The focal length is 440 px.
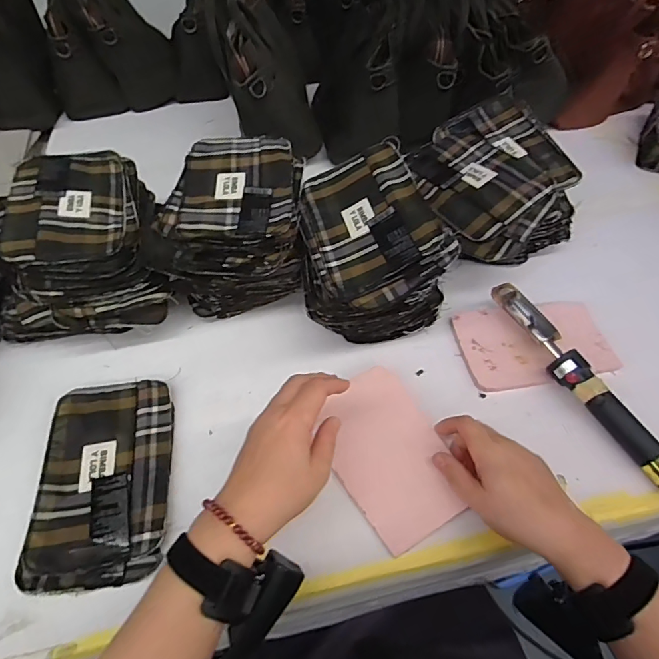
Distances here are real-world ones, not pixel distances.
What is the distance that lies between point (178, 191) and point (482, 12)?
21.99 inches

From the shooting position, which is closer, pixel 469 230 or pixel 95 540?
pixel 95 540

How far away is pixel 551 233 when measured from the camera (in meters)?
0.623

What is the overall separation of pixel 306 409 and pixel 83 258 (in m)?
0.319

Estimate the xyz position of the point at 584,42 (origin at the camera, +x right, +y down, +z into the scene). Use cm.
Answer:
(51.6, -58.2, 92.4)

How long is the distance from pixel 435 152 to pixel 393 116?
4.62 inches

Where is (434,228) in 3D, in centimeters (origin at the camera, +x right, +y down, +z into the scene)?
(10.9, -10.5, 46.6)

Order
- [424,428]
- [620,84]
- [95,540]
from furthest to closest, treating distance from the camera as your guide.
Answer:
[620,84], [424,428], [95,540]

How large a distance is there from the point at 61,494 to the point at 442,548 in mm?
381

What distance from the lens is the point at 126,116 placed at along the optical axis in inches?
36.40

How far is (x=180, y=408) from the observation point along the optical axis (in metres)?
0.510

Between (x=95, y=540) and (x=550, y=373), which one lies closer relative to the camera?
(x=95, y=540)

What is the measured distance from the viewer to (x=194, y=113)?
91.1cm

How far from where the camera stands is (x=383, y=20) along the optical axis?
0.711 meters

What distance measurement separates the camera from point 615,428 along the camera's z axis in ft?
1.563

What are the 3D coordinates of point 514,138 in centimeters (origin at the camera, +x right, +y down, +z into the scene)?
(26.6, -27.6, 65.5)

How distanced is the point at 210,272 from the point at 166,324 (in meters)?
0.143

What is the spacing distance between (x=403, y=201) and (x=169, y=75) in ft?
2.142

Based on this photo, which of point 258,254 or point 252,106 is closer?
point 258,254

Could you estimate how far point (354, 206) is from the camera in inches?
20.86

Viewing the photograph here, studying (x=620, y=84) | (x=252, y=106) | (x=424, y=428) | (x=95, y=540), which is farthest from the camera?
(x=620, y=84)

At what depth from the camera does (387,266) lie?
0.467 metres

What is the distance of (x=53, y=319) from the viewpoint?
492 mm
